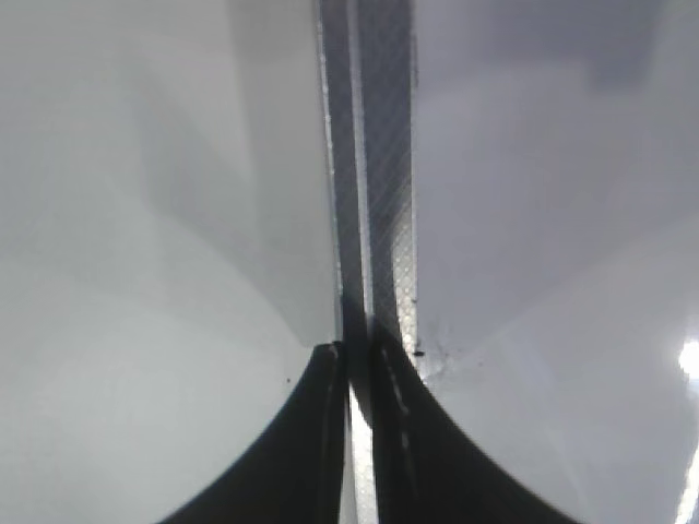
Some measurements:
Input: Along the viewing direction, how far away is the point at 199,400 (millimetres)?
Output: 119 mm
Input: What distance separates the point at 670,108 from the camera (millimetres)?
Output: 97 mm
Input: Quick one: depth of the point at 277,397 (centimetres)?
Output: 12.1 cm
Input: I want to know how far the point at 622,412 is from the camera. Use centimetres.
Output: 12.7 cm
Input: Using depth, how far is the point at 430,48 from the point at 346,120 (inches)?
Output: 0.7 in
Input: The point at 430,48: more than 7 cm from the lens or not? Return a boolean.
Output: true
